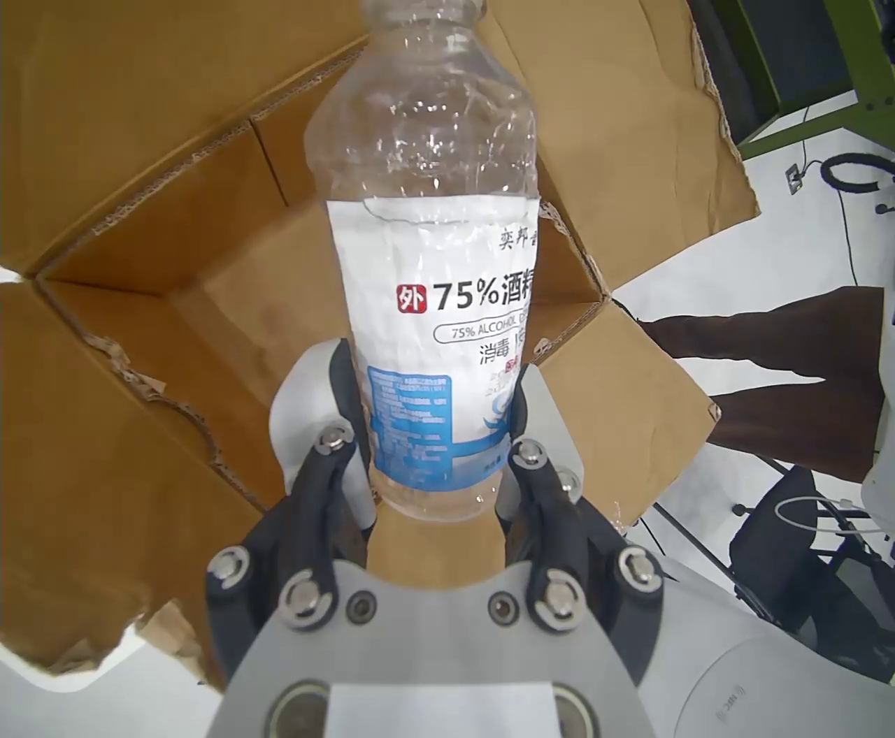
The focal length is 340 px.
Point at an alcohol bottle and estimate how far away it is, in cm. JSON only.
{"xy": [426, 209], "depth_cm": 7.6}
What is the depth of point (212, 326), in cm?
32.0
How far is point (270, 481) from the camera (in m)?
0.242
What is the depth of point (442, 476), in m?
0.112
